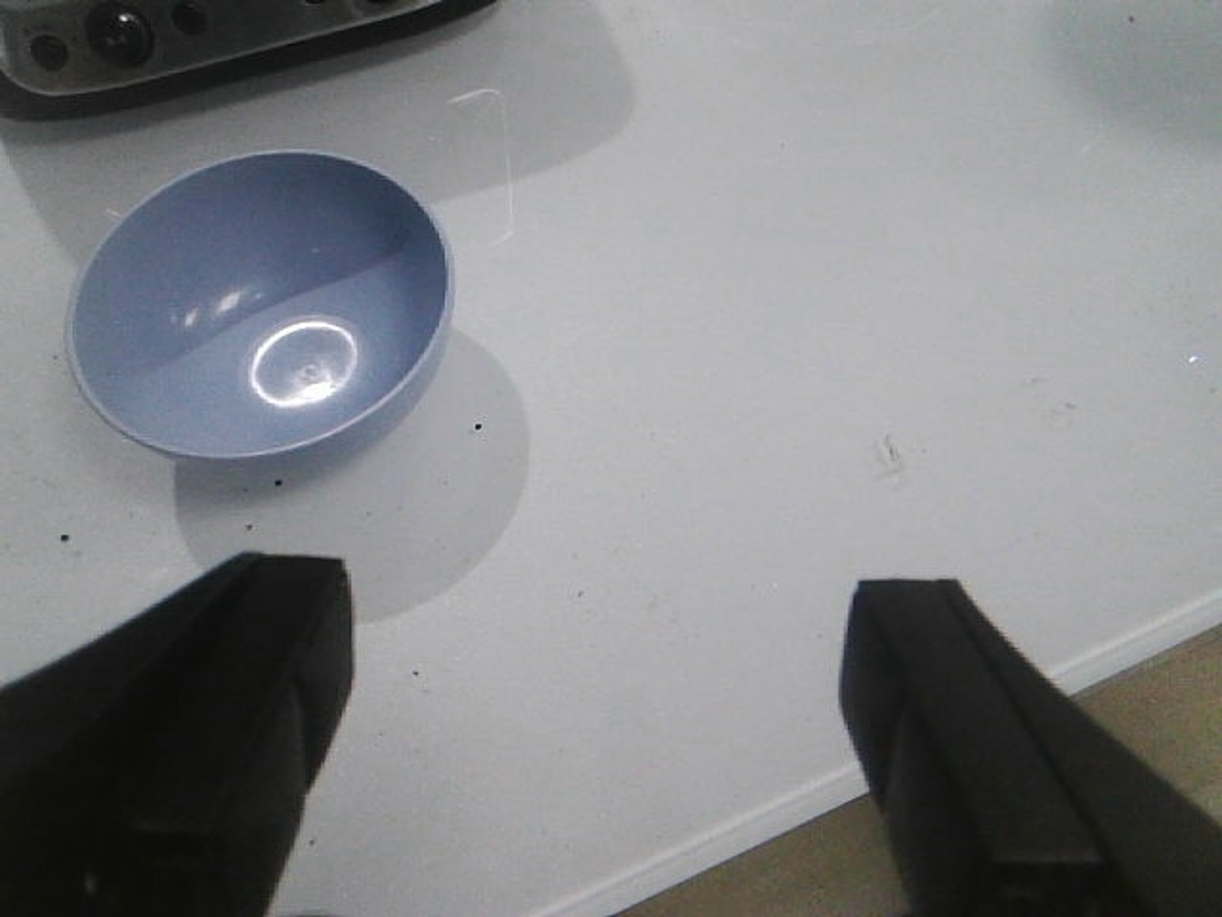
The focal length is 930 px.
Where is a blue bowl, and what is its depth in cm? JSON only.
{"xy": [264, 304], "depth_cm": 39.3}
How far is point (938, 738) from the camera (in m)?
0.082
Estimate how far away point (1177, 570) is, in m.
0.343
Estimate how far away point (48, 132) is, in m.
0.451
